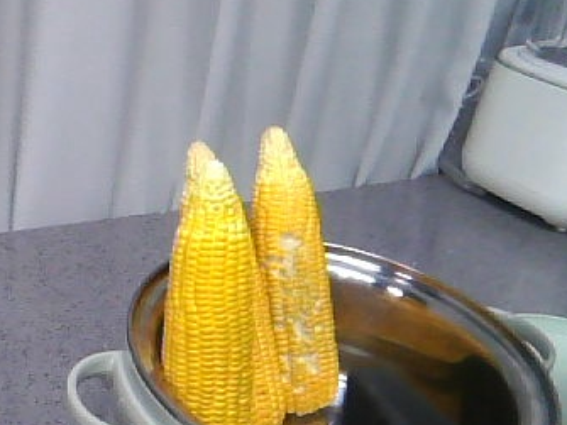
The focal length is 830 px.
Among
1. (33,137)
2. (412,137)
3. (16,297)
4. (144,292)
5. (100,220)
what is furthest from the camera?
(412,137)

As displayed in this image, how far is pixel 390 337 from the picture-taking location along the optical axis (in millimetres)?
579

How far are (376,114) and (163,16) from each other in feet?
1.079

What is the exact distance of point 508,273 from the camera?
0.920 m

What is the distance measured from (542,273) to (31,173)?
1.783 feet

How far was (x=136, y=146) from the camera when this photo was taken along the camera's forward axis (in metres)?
0.854

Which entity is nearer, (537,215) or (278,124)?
(278,124)

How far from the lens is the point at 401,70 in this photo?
3.294ft

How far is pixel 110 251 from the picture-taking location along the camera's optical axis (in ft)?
2.609

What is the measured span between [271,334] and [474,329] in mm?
128

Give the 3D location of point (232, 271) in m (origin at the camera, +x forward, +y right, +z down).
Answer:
(0.424, -0.026, 0.030)

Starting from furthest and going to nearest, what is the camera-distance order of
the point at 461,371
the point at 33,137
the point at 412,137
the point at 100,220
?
the point at 412,137, the point at 100,220, the point at 33,137, the point at 461,371

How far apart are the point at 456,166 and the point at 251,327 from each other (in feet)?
2.323

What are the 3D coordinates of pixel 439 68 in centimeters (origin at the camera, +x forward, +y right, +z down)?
(104.8, 18.4, -17.3)

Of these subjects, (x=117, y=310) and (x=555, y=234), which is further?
(x=555, y=234)

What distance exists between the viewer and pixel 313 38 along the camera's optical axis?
897mm

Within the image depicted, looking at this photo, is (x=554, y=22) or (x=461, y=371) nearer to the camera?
(x=461, y=371)

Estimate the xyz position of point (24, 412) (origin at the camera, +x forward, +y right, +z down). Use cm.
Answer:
(57.1, -18.2, 14.2)

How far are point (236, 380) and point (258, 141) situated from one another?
0.526 metres

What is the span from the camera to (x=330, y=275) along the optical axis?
0.581 meters

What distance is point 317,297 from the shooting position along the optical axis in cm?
53.6

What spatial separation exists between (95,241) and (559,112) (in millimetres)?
537

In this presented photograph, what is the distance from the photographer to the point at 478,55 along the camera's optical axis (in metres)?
1.052
